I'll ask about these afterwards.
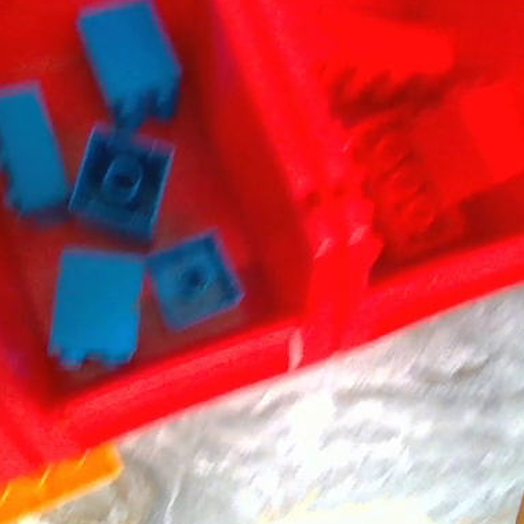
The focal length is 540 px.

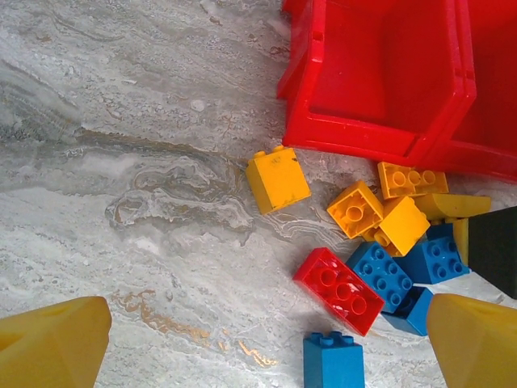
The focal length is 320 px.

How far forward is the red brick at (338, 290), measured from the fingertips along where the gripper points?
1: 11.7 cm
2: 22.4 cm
1: 11.7 cm

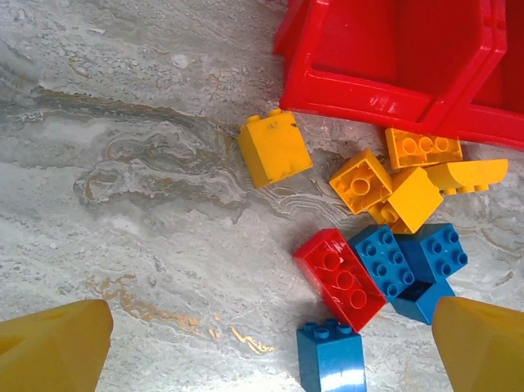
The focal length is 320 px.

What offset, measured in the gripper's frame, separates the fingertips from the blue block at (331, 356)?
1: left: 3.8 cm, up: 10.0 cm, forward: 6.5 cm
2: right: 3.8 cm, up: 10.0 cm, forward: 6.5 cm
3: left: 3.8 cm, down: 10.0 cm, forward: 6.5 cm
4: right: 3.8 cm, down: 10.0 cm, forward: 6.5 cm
4: right: 3.8 cm, down: 10.0 cm, forward: 6.5 cm

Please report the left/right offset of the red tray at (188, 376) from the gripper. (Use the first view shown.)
left: 2.0 cm

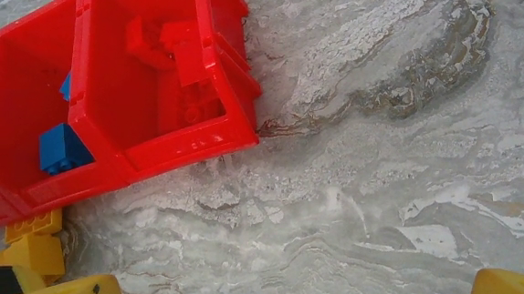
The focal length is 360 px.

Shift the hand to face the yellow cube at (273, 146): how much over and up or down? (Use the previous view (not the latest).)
right: 0.2 cm, up: 1.4 cm

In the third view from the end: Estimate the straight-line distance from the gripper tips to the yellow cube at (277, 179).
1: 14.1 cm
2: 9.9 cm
1: 14.1 cm

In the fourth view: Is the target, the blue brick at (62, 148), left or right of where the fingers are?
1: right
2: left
2: left

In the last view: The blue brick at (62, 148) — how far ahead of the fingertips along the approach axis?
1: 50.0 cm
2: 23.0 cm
2: 23.0 cm

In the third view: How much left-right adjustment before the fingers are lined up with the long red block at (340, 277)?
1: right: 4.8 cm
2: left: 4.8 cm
1: right: 4.8 cm

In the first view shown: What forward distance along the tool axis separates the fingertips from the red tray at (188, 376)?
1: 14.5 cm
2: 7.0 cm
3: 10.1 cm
3: 10.1 cm

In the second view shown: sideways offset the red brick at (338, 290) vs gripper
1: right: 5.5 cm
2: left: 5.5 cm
1: right: 5.5 cm

